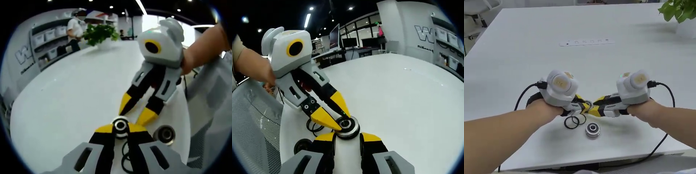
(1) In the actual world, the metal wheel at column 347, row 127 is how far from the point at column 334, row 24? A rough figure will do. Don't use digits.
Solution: Four thousand five hundred twenty-three millimetres
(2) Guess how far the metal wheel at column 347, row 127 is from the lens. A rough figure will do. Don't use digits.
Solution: One hundred fifteen millimetres
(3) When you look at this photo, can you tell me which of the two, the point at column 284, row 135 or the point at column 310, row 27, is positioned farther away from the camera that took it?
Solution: The point at column 310, row 27
